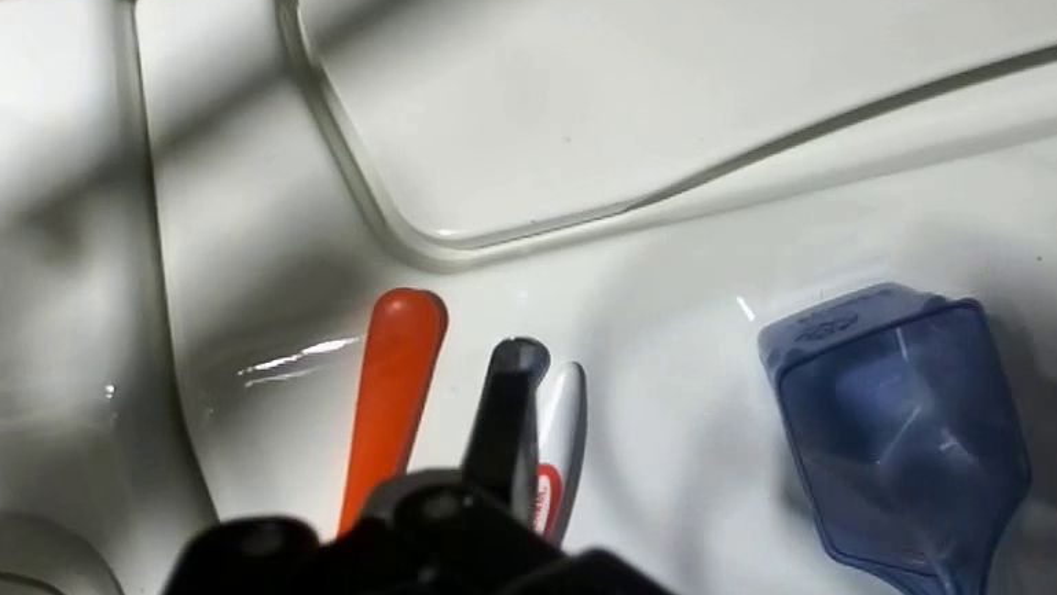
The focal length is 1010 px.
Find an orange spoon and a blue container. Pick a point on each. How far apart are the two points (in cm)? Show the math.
Orange spoon: at (404, 337), depth: about 34.3 cm
Blue container: at (881, 362), depth: about 35.8 cm
Difference in the image plane: about 16.6 cm
Depth difference = 35.8 - 34.3 = 1.5 cm
Total distance = sqrt(difference in the image plane^2 + depth difference^2) = sqrt(16.6^2 + 1.5^2) = 16.7 cm
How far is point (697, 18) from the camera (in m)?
0.375
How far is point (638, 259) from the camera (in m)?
0.355
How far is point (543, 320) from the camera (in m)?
0.353
